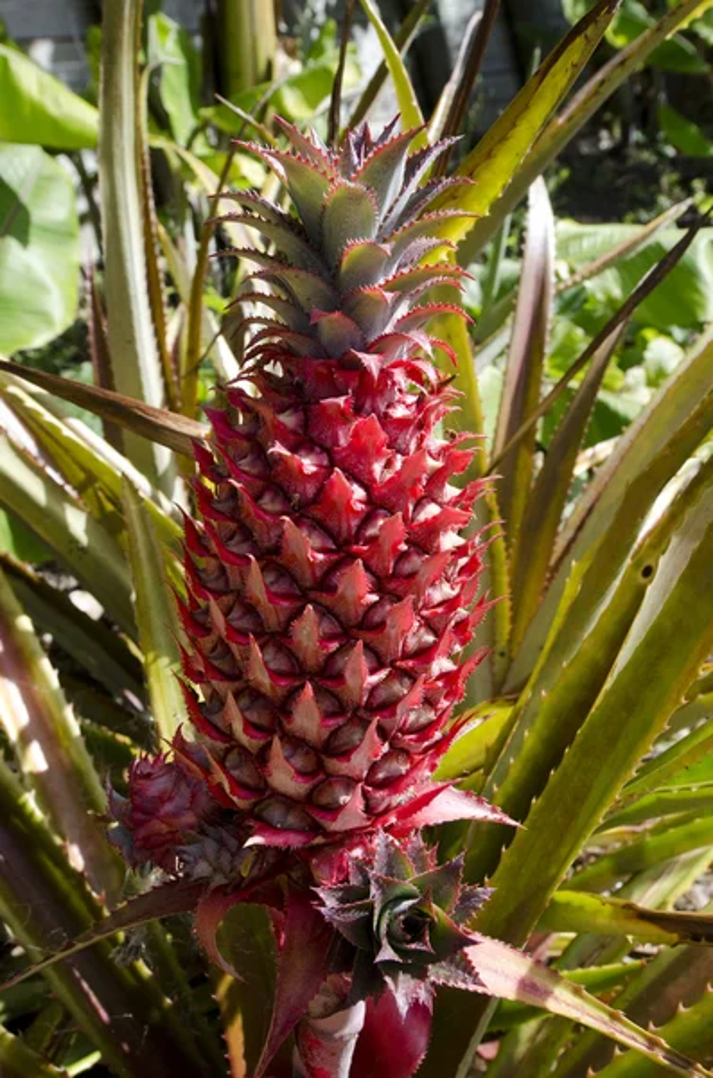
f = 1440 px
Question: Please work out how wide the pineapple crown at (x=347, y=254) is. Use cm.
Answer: 9.3 centimetres

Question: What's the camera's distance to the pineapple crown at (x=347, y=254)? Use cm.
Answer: 51.6 centimetres

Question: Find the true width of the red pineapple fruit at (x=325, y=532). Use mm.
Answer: 107 millimetres

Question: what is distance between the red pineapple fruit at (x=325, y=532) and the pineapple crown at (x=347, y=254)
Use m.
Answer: 0.100 metres

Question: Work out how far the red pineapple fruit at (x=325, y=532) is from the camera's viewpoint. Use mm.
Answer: 510 millimetres

